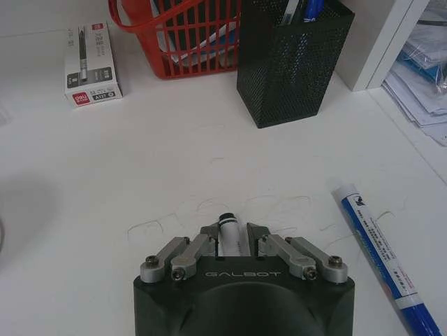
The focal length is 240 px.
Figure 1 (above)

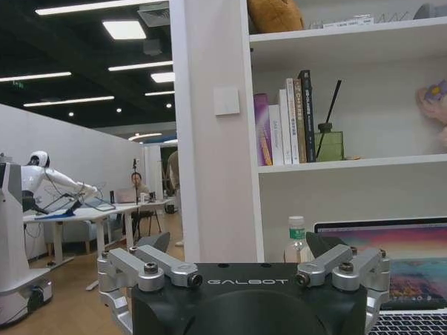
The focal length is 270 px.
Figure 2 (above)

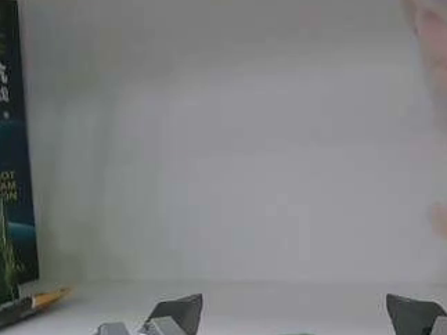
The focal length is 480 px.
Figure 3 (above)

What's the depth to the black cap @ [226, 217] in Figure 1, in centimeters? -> 19.2 cm
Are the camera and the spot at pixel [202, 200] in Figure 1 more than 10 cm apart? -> yes
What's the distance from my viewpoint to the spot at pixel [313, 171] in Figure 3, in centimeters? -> 32.5 cm
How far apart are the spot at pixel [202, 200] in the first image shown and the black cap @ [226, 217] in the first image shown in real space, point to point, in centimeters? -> 3.3 cm
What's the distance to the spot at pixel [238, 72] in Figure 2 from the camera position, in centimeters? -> 97.9 cm
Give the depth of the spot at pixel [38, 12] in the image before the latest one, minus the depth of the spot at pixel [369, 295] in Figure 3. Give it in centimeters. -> 356.7 cm
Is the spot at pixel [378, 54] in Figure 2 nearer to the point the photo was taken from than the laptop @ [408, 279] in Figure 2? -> no
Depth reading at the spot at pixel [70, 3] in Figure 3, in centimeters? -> 41.7 cm
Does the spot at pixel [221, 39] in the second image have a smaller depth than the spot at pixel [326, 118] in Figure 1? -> no
